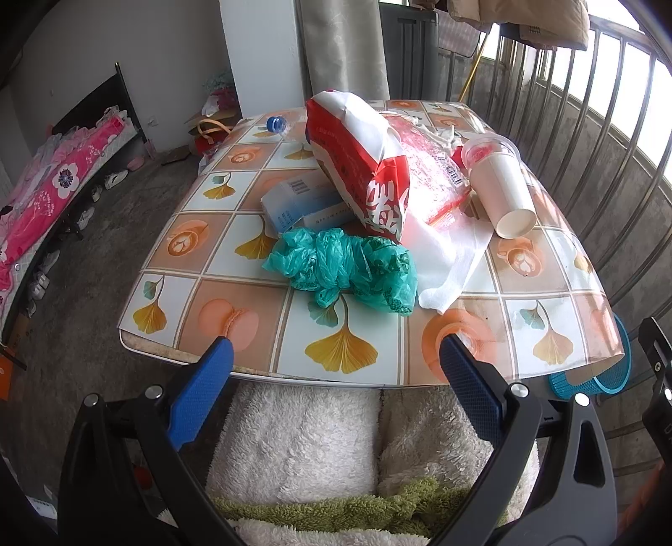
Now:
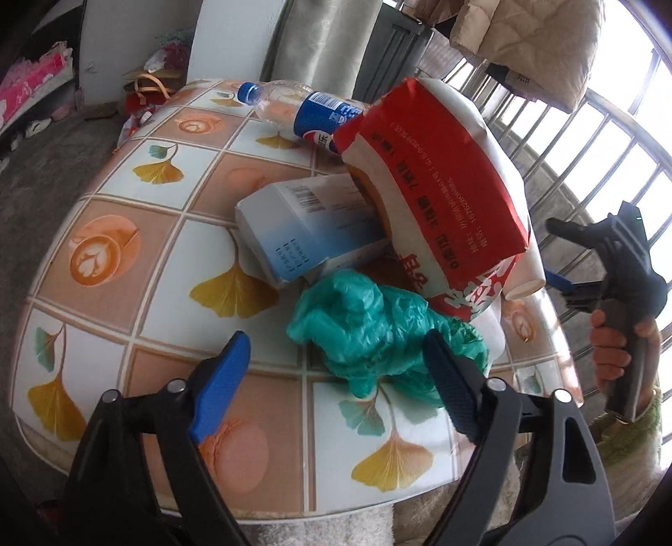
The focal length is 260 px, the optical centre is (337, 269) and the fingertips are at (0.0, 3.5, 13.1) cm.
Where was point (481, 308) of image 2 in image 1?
[397, 229]
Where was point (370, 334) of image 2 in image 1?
[300, 255]
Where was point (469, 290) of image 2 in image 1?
[371, 215]
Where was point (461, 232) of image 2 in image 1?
[356, 179]
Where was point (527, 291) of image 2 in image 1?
[526, 227]
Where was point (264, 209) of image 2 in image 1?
[274, 198]
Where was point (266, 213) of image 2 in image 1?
[274, 199]
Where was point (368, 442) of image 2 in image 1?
[322, 330]
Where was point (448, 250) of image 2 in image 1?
[355, 193]
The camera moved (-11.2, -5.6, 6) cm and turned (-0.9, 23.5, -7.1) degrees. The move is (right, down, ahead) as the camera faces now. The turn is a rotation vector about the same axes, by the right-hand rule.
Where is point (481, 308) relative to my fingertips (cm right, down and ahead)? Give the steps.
Match in image 1: (397, 229)
Lens distortion: too large to triangulate
Depth by eye ≈ 12.5 cm
Right of the camera ≈ 7.9 cm
Down from the camera ≈ 2.1 cm
Offset = (right, down, depth) - fingertips = (7.9, 2.1, 12.5) - (0.0, 3.5, 13.1) = (7.9, -1.4, -0.6) cm
Between the fingers? no
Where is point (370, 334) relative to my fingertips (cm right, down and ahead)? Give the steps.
Match in image 1: (300, 255)
Lens distortion: small
Corrected for the turn = (300, 255) rotated by (0.9, -23.5, 7.1) degrees = (180, 236)
Shift in x = 180 - 370 = -190 px
Pixels from centre = 180 - 337 = -157 px
Depth = (focal length · move right - pixels from centre · move ahead) / shift = (260 · (-11.2) - (-157) · 6) / (-190) = (-2912 - (-942)) / (-190) = -1970 / (-190) = 10.4 cm
Right of the camera = (x - centre x) · depth / focal length = (370 - 337) · 10.4 / 260 = 1.3 cm
Down from the camera = (y - centre y) · depth / focal length = (334 - 269) · 10.4 / 260 = 2.6 cm
Offset = (right, down, depth) - fingertips = (1.3, 2.6, 10.4) - (0.0, 3.5, 13.1) = (1.3, -0.9, -2.7) cm
Between the fingers? maybe
